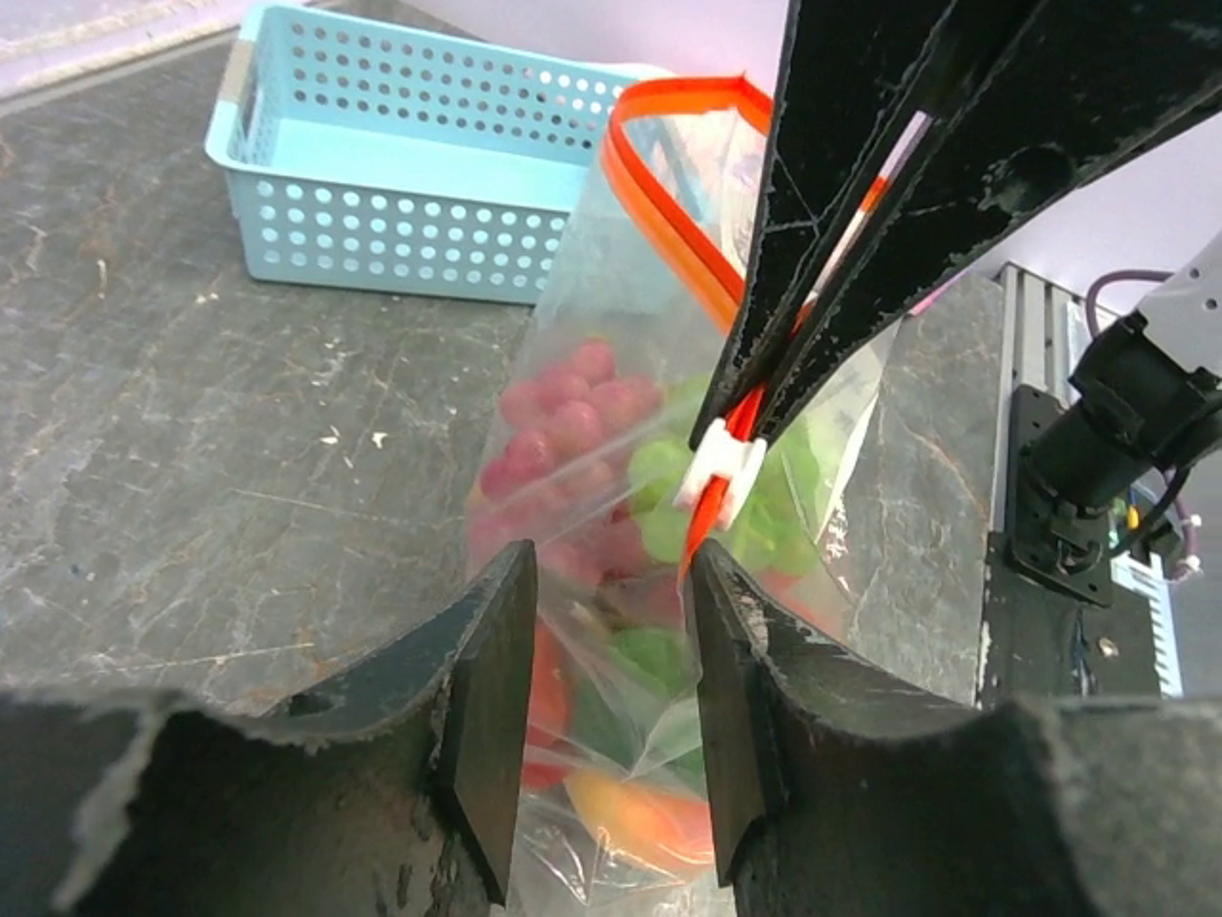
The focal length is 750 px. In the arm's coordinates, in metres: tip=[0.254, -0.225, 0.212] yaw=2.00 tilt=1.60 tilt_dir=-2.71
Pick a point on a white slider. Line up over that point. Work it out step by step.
White slider: pixel (722, 457)
Going straight down, the gripper lands at: (505, 831)
Offset right in the image ~ 0.015 m
Offset up in the image ~ 0.007 m
Image right, in the arm's axes = (cos(yaw), sin(yaw)) = (cos(2.00), sin(2.00)) = (-0.416, 0.909)
Image up, in the arm's axes = (-sin(yaw), cos(yaw)) = (-0.909, -0.416)
Move = offset right * image right + offset up * image up = 0.015 * (-0.416, 0.909) + 0.007 * (-0.909, -0.416) = (-0.013, 0.011) m
Target = tip + move = (0.254, -0.225) + (-0.013, 0.011) = (0.241, -0.214) m
Length of the move = sqrt((-0.013)**2 + 0.011**2) = 0.017 m
Lined up to begin with (within 0.02 m)? 0.017 < 0.02, so yes
